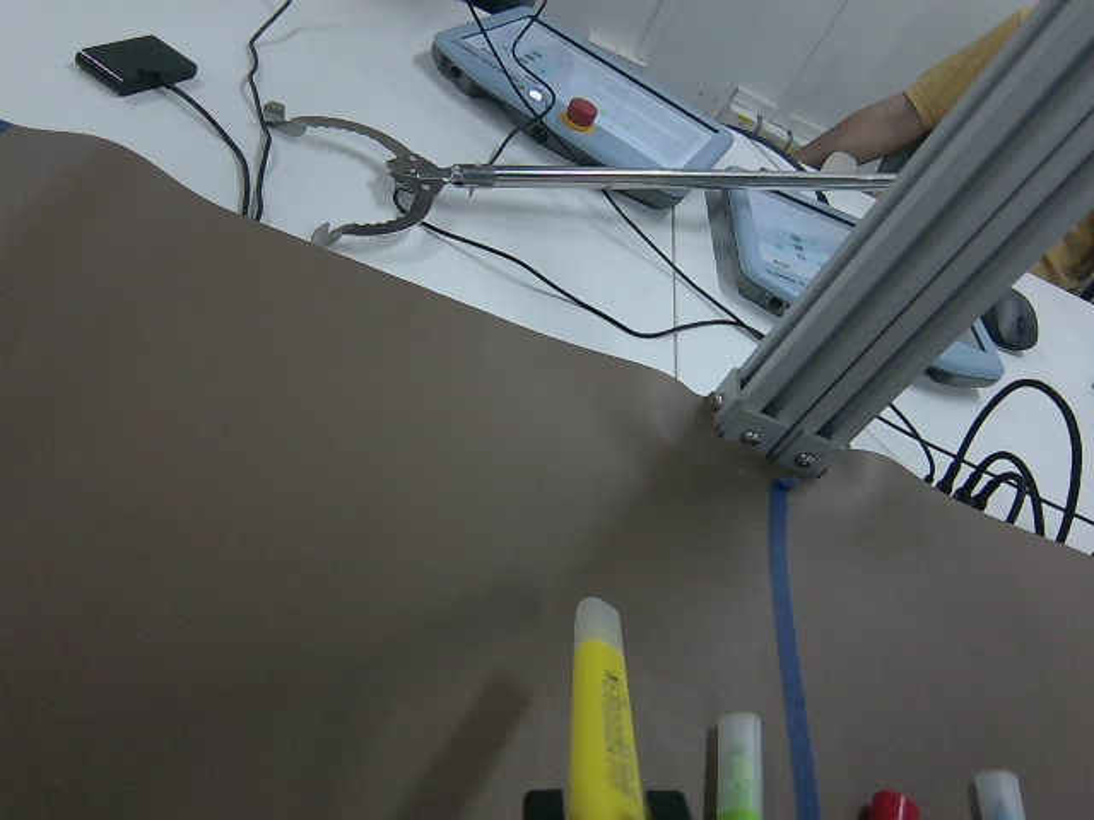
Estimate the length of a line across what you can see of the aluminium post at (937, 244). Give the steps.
Physical size ≈ 6.6 cm
Edges: (882, 198), (999, 296)
Size in the image = √((999 − 882)² + (296 − 198)²) = 153 px
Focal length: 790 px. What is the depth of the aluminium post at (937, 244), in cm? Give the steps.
Distance = focal length × physical size ÷ size in the image = 790 × 6.6 ÷ 153 = 34.1 cm
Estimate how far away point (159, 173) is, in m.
0.375
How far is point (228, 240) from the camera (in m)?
0.366
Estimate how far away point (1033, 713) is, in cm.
36.9
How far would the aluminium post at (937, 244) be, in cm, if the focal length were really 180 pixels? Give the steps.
Distance = focal length × physical size ÷ size in the image = 180 × 6.6 ÷ 153 = 7.8 cm
